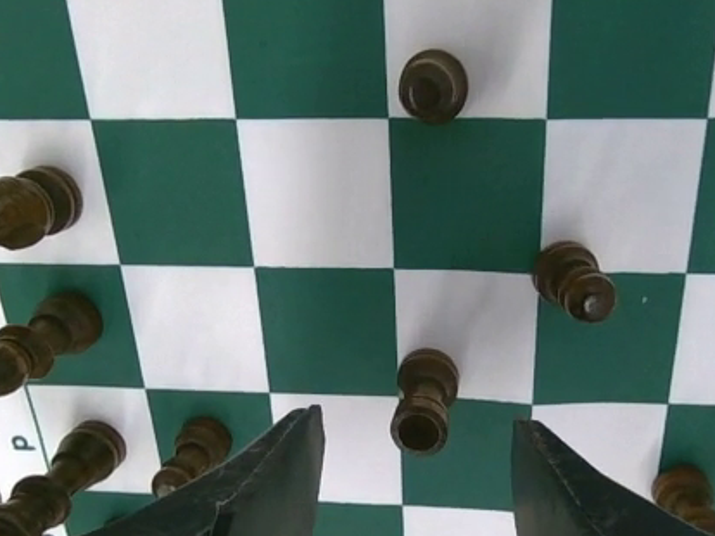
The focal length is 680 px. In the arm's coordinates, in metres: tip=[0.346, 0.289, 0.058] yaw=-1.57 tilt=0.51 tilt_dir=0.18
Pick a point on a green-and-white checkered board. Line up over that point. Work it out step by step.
Green-and-white checkered board: pixel (712, 109)
Spot straight below the gripper: (416, 416)
Error right in the image ≈ 0.063 m
Error up in the image ≈ 0.068 m
Image right, in the arm's axes = (cos(yaw), sin(yaw)) = (cos(-1.57), sin(-1.57)) = (0.001, -1.000)
Image up, in the arm's axes = (-sin(yaw), cos(yaw)) = (1.000, 0.001)
Move = error right * image right + error up * image up = 0.063 * (0.001, -1.000) + 0.068 * (1.000, 0.001) = (0.068, -0.063) m
New position = tip + move = (0.346, 0.289) + (0.068, -0.063) = (0.414, 0.226) m
Length of the move = sqrt(0.068^2 + (-0.063)^2) = 0.093 m
Already lined up (within 0.02 m)? 0.093 >= 0.02, so no
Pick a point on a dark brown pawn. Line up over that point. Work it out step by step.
Dark brown pawn: pixel (11, 528)
Spot straight below the gripper: (416, 416)
Error right in the image ≈ -0.096 m
Error up in the image ≈ -0.028 m
Image right, in the arm's axes = (cos(yaw), sin(yaw)) = (cos(-1.57), sin(-1.57)) = (0.001, -1.000)
Image up, in the arm's axes = (-sin(yaw), cos(yaw)) = (1.000, 0.001)
Move = error right * image right + error up * image up = -0.096 * (0.001, -1.000) + (-0.028) * (1.000, 0.001) = (-0.028, 0.096) m
New position = tip + move = (0.346, 0.289) + (-0.028, 0.096) = (0.318, 0.385) m
Length of the move = sqrt((-0.028)^2 + 0.096^2) = 0.100 m
Already lined up (within 0.02 m)? 0.100 >= 0.02, so no
